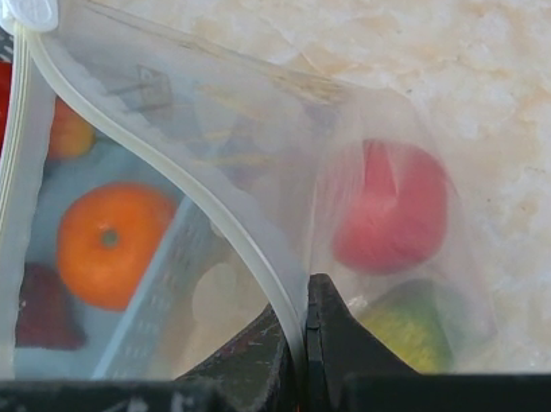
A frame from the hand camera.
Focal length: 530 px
Input: Distance of the red fruit at 390,208 from the lens?
Output: About 32.9 centimetres
Input: Judging by the image, how wide do you think the red fruit at 390,208 is?
Output: About 6.6 centimetres
